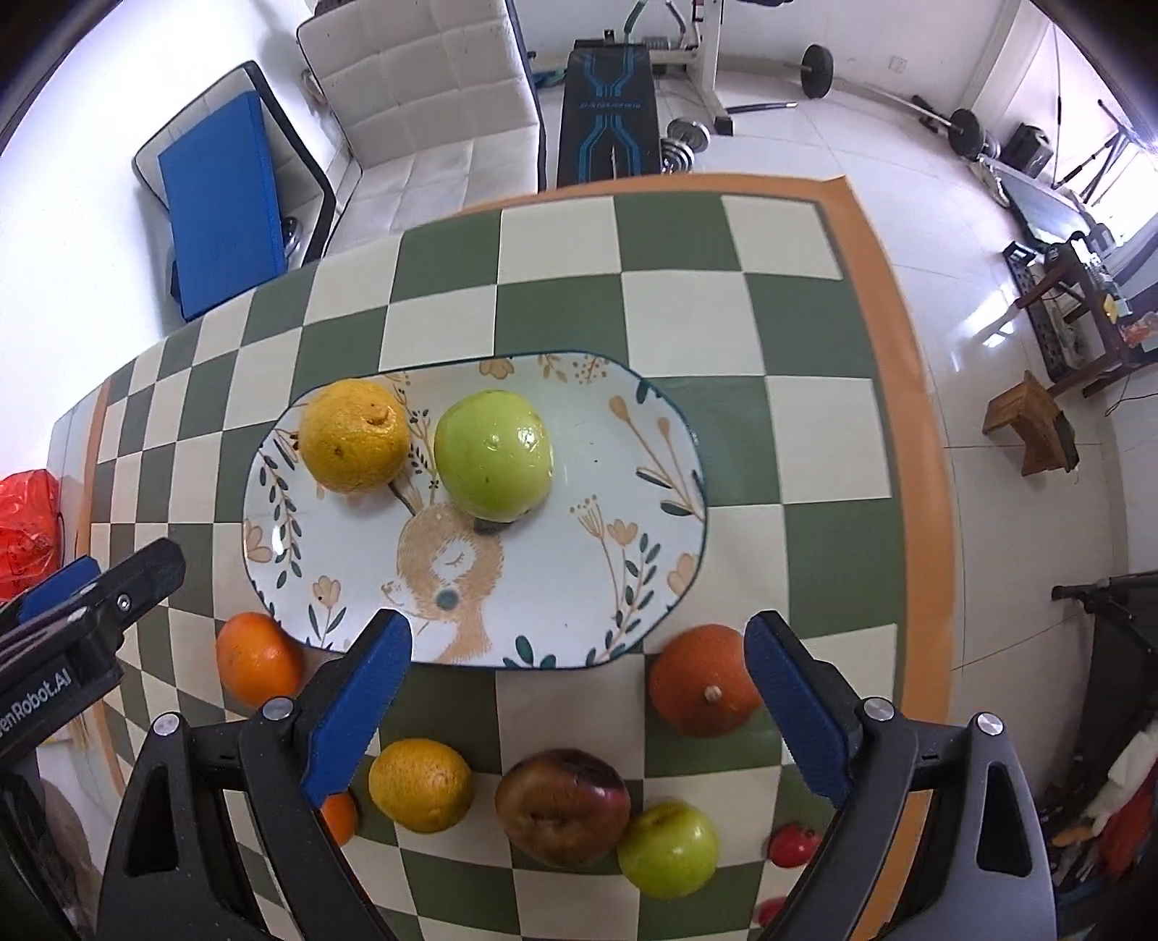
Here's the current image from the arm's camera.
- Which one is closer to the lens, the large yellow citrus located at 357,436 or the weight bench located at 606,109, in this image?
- the large yellow citrus
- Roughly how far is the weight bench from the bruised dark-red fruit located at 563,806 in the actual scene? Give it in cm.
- approximately 148.5cm
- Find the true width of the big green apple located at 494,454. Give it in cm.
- approximately 5.1cm
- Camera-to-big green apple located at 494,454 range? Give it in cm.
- approximately 18.4cm
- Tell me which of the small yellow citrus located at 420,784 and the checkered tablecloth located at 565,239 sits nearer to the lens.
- the small yellow citrus
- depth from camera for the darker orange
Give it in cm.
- approximately 16.4cm
